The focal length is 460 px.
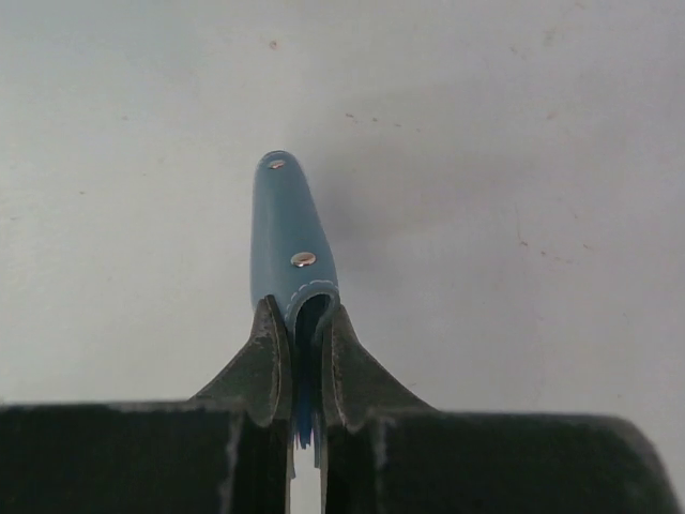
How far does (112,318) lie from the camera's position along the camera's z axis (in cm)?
23.3

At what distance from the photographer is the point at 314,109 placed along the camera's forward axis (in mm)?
256

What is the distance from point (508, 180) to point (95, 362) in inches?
10.92

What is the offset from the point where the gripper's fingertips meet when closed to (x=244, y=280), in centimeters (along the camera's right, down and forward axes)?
(-4.4, -0.4, 10.8)

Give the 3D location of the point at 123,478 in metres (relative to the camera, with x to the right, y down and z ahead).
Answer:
(-0.014, 0.014, 0.029)

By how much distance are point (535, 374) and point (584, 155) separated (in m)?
0.166

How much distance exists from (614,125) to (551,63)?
76 mm

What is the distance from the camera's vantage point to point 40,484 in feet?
0.093

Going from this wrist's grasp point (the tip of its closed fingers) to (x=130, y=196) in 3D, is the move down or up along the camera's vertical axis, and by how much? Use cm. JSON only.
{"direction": "up", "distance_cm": 4.8}

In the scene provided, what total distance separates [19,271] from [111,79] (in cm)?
10.3

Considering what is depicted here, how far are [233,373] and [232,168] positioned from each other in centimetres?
17.7

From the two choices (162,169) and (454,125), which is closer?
(162,169)

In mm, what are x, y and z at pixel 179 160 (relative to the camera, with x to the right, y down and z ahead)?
(-84, -50, 233)

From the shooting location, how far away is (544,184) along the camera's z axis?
1.085 feet

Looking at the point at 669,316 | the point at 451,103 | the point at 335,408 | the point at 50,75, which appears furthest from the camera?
the point at 669,316

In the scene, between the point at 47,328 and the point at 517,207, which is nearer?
the point at 47,328

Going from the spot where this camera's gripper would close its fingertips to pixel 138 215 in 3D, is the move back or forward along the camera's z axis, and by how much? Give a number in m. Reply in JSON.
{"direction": "forward", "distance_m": 0.080}

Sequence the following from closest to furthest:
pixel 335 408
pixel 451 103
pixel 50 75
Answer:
pixel 335 408 → pixel 50 75 → pixel 451 103

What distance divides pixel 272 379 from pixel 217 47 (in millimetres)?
202

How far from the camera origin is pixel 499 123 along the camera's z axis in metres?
0.307

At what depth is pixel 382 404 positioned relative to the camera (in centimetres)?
7.4

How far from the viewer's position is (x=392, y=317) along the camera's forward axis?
30.0 cm

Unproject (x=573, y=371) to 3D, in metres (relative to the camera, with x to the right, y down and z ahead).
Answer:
(0.182, 0.091, 0.376)

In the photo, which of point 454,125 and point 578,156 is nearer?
point 454,125

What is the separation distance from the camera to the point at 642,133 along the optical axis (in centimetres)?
36.1

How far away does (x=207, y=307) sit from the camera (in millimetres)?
252

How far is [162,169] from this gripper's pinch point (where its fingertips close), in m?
0.130
